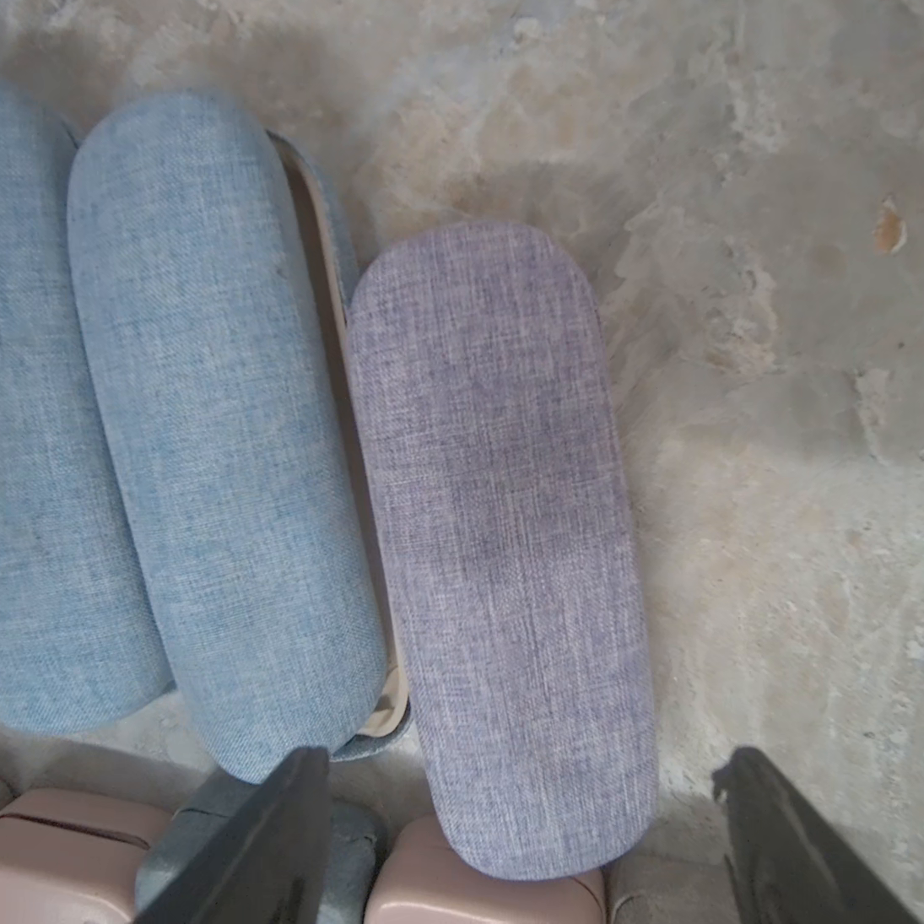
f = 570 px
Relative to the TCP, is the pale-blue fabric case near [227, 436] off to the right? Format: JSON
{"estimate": false}
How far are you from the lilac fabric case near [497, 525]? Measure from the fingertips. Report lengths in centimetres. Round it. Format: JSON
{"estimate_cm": 5}
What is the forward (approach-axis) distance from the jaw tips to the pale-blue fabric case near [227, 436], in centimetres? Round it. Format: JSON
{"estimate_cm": 6}
